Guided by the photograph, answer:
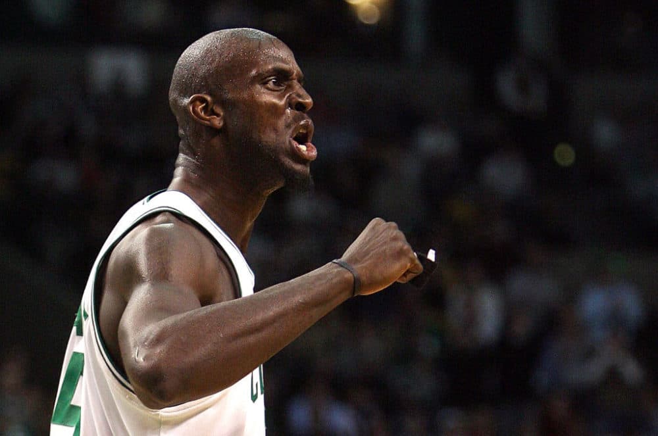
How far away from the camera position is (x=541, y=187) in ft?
77.8

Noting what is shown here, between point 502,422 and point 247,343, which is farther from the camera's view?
point 502,422

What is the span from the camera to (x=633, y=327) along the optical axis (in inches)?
752

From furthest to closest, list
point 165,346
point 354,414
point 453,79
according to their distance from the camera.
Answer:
point 453,79
point 354,414
point 165,346

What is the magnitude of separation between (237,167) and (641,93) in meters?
21.3

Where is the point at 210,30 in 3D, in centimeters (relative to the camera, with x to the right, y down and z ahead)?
(-143, -227, 2623)

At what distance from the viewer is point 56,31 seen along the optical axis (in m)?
26.3

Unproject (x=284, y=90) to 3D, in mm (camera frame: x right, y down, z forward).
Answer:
(-128, -368, 6258)

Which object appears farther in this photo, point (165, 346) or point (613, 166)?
point (613, 166)

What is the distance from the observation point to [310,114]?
23953 millimetres

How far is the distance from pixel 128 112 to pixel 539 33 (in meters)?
6.46

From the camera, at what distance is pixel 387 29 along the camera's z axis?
29047 mm

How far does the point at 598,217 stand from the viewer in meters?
23.6

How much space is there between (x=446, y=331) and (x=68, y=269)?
4083mm

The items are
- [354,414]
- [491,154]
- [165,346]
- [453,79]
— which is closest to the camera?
[165,346]

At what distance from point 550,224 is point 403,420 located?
5423 millimetres

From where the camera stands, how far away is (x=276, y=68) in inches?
245

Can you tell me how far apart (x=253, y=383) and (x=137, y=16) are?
21014mm

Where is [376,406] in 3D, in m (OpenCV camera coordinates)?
(0.37, 1.50, 17.28)

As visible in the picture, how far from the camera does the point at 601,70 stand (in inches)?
1088

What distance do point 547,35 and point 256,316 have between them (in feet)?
76.8

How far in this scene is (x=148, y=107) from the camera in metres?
24.9

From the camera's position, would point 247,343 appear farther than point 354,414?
No
